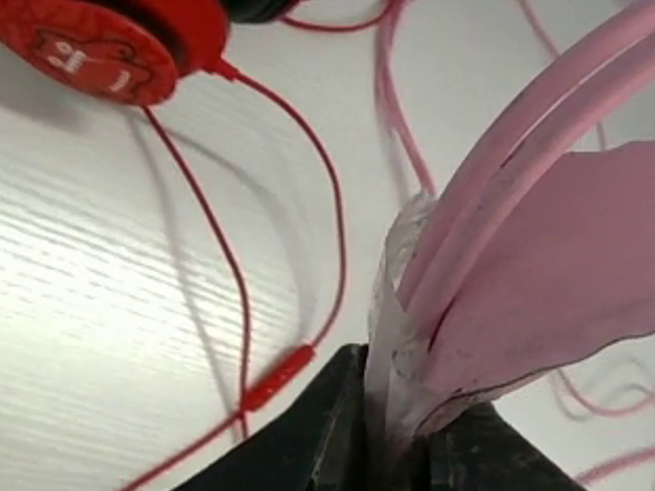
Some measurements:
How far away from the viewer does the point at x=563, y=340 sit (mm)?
104 millimeters
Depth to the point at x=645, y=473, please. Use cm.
58.2 centimeters
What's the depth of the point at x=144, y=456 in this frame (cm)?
35.0 centimeters
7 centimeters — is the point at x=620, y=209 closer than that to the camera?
no
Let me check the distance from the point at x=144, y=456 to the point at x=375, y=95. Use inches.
8.8 inches
